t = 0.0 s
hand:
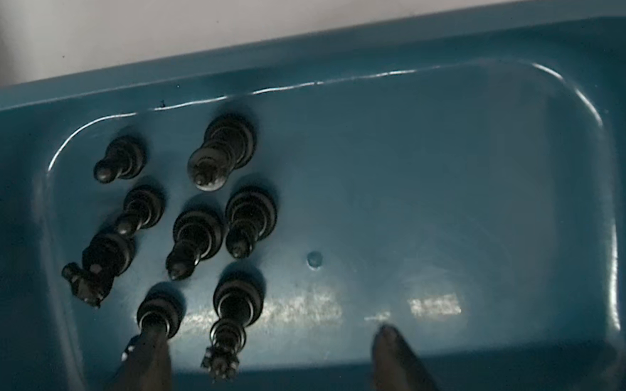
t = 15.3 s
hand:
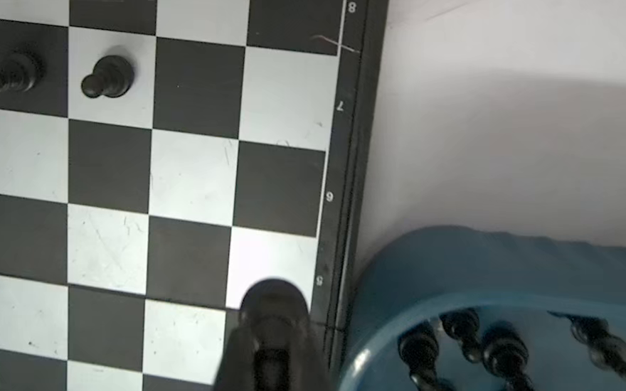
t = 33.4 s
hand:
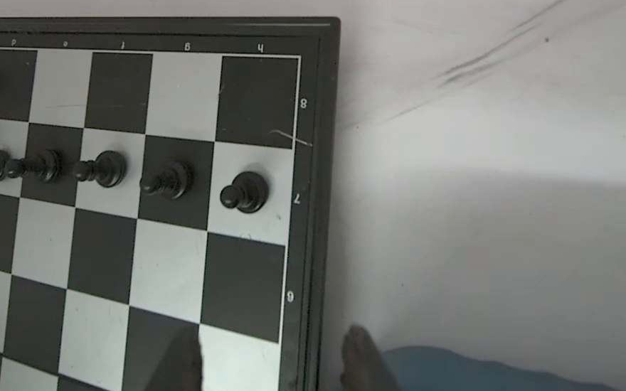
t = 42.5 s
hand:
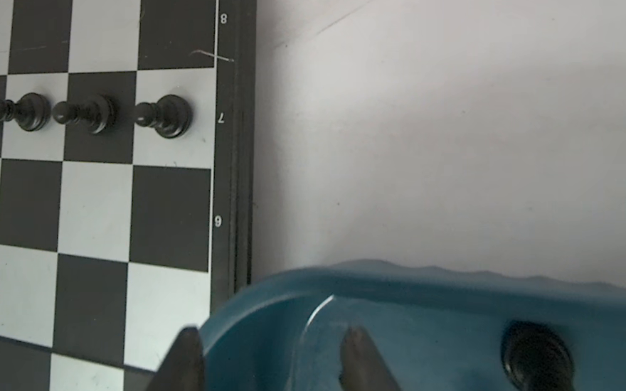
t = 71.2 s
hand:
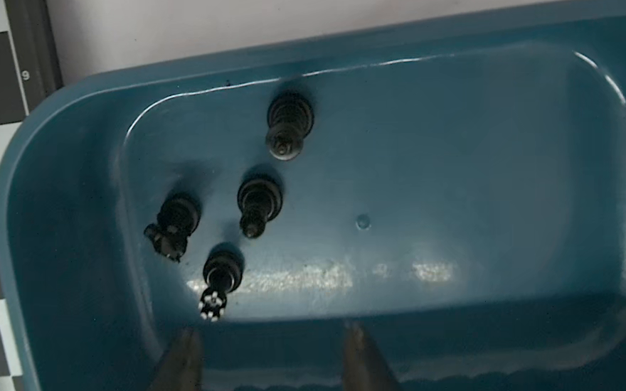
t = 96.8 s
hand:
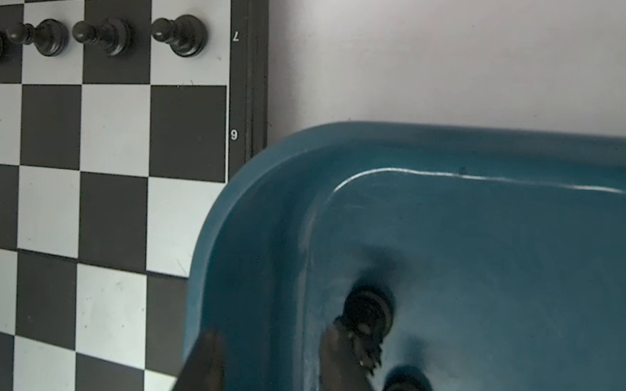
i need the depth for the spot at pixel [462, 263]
Depth: 0.18m.
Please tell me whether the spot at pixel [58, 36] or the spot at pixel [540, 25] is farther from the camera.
Farther: the spot at pixel [58, 36]
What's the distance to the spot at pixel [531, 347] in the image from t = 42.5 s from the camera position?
0.16m from the camera.
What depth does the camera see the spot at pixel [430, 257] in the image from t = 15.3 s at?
It's 0.19m away.
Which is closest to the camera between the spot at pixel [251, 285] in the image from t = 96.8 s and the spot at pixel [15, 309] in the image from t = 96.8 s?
The spot at pixel [251, 285] in the image from t = 96.8 s, by the look of it.
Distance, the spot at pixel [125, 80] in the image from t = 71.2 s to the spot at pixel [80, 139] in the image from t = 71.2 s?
Looks like 0.06m.
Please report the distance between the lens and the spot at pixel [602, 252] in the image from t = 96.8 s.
The depth is 0.17m.
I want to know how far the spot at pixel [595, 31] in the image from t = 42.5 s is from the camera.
I'd estimate 0.16m.
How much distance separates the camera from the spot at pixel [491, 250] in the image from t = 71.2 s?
It's 0.22m away.
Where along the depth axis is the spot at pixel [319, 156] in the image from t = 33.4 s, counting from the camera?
Looks like 0.19m.
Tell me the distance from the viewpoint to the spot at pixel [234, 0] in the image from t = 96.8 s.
The spot at pixel [234, 0] in the image from t = 96.8 s sits about 0.17m away.
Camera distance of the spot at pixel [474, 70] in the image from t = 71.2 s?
Its depth is about 0.19m.
